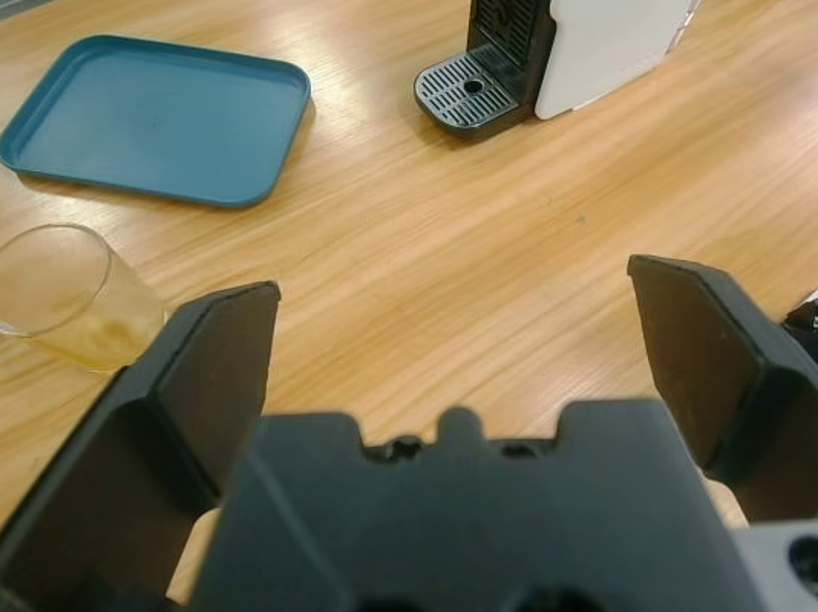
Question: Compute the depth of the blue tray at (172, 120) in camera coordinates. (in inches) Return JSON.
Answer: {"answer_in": 16.1}

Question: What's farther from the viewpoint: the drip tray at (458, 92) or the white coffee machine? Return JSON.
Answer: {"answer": "drip tray"}

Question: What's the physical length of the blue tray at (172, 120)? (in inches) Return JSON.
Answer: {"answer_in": 9.4}

